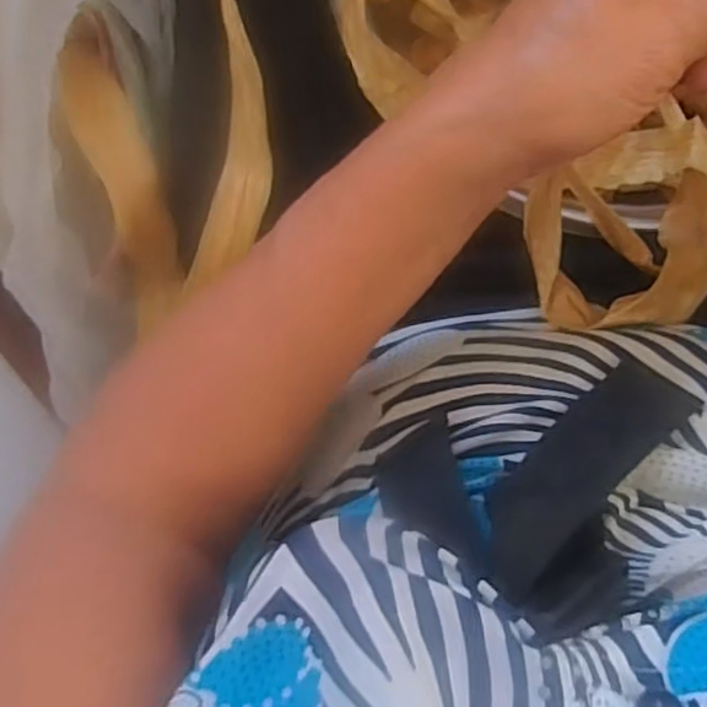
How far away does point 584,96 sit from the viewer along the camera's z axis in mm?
205

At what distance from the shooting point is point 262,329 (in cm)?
25.8

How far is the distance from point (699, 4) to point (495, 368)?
15.3 centimetres

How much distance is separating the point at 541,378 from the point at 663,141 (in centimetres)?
13.8

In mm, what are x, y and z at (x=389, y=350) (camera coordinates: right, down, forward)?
(17, -4, 341)

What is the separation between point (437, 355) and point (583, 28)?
15.1 cm

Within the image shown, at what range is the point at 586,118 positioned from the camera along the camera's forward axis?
0.681 feet

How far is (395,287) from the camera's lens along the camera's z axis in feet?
0.870

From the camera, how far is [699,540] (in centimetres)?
25.0

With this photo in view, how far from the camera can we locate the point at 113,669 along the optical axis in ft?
0.770

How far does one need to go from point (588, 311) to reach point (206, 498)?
16.8 cm

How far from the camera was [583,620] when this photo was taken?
215 millimetres

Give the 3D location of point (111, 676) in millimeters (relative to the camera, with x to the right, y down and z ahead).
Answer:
(-64, 84, 234)

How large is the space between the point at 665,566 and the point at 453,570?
71mm

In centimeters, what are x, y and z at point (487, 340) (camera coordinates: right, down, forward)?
(5.6, -0.7, 31.5)

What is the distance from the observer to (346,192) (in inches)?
9.51

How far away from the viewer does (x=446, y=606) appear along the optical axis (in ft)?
0.689
